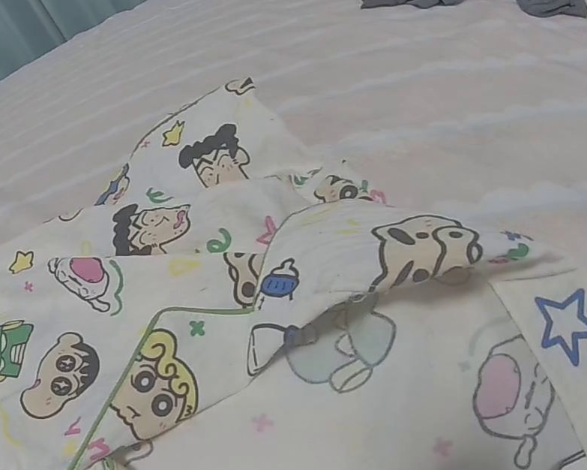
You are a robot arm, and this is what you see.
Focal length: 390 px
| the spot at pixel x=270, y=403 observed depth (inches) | 6 |
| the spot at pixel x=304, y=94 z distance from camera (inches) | 13 |
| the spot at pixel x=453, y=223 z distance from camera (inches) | 6 |
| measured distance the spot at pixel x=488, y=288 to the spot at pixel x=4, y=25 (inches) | 65 |
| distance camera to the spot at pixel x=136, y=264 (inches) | 8 |
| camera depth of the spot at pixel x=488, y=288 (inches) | 7 |
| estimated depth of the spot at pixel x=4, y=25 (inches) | 44 |
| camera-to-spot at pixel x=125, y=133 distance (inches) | 15 |
